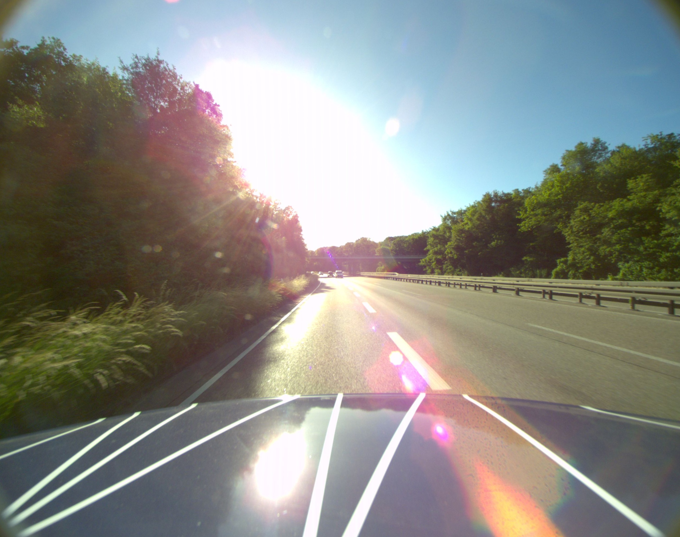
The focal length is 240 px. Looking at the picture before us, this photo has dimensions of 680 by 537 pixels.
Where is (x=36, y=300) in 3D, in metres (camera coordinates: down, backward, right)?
(0.72, -5.41, -6.71)

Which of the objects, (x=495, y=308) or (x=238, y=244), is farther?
(x=238, y=244)

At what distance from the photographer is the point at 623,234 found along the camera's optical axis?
73.5ft

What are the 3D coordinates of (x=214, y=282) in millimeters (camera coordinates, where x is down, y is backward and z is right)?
(768, -13061, -6704)

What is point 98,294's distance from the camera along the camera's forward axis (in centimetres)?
695

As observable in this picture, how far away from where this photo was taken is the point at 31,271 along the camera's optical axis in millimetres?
5686

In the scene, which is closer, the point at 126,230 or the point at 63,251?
the point at 63,251

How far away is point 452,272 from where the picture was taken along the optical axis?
54011 millimetres

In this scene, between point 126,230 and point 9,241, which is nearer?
point 9,241

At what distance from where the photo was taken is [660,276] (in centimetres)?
1937

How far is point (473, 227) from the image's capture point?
44883 mm

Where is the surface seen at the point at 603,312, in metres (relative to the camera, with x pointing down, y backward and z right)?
(1.47, -7.97, 8.73)

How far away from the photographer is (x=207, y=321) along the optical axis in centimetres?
541

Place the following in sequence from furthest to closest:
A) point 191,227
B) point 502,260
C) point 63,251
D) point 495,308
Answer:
point 502,260 > point 191,227 > point 495,308 > point 63,251

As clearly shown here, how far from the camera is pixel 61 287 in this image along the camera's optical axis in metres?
6.10

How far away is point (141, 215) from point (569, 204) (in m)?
40.8

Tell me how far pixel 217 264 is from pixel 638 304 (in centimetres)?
1988

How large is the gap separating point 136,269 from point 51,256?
1868 mm

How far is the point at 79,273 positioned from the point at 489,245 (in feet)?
149

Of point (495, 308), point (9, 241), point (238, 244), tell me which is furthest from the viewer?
point (238, 244)

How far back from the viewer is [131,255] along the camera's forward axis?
8185 mm

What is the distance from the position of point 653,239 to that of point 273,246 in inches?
1320

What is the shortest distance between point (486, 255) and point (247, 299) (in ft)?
151
